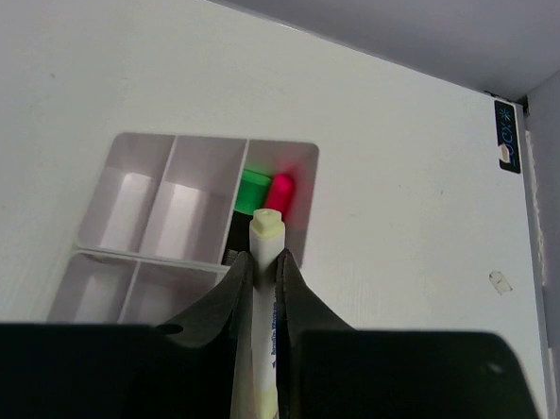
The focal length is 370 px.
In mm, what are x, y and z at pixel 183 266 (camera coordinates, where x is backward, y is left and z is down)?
(-231, 60, 36)

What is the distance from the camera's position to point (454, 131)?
0.480m

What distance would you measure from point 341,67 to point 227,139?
25.8cm

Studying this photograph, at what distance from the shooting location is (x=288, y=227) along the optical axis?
273 mm

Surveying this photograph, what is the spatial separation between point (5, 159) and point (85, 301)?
5.72 inches

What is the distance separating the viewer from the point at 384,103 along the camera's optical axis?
1.515 feet

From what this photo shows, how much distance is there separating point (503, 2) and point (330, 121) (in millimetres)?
256

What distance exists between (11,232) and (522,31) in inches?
24.09

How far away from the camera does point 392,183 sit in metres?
0.426

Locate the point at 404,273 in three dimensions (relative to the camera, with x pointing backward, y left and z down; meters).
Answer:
(-0.392, -0.133, 0.068)

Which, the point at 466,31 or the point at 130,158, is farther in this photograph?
the point at 466,31

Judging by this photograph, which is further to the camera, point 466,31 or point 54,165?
point 466,31

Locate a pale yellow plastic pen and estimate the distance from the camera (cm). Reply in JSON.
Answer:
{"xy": [266, 229], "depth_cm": 13.3}

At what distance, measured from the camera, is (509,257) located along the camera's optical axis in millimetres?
438

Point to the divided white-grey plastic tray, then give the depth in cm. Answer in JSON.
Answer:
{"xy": [161, 141], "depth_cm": 28.4}

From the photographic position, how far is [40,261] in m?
0.303

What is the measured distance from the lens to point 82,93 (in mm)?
361

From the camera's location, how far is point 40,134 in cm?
33.7
